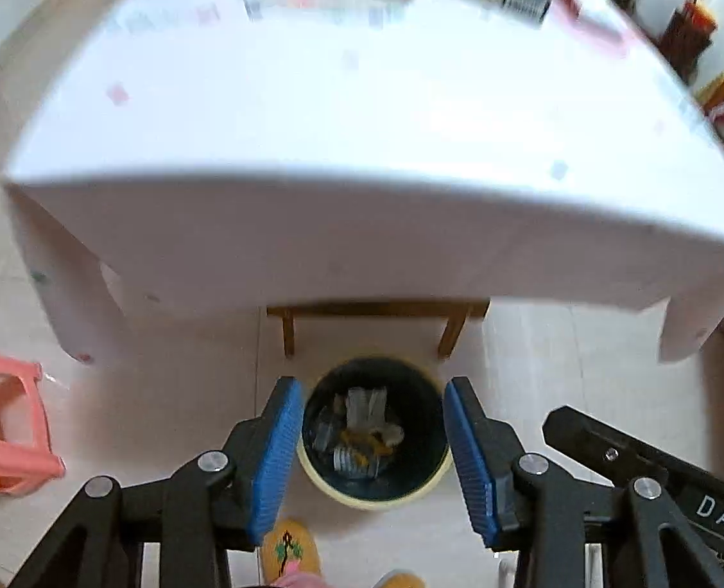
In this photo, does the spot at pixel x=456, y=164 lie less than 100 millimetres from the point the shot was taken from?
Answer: no
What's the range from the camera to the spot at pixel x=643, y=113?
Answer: approximately 276 millimetres
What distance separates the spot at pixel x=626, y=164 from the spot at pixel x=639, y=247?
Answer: approximately 64 millimetres
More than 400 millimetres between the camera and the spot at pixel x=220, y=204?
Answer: no
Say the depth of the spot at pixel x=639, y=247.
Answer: approximately 249 millimetres
